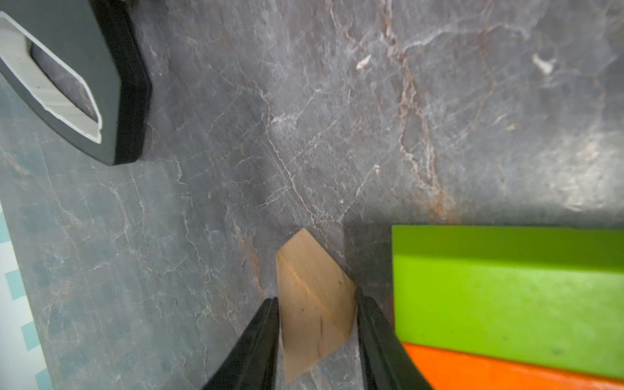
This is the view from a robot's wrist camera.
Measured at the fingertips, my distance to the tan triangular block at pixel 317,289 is 12 millimeters.
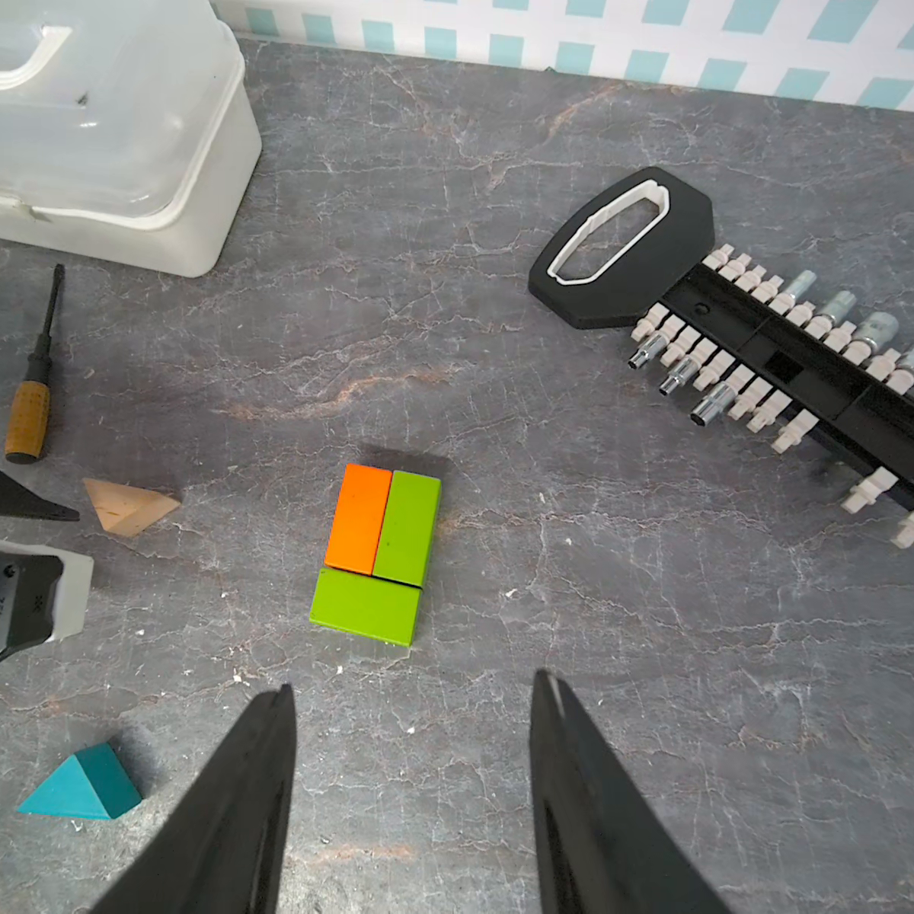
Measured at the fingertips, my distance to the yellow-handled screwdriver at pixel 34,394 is 398 millimeters.
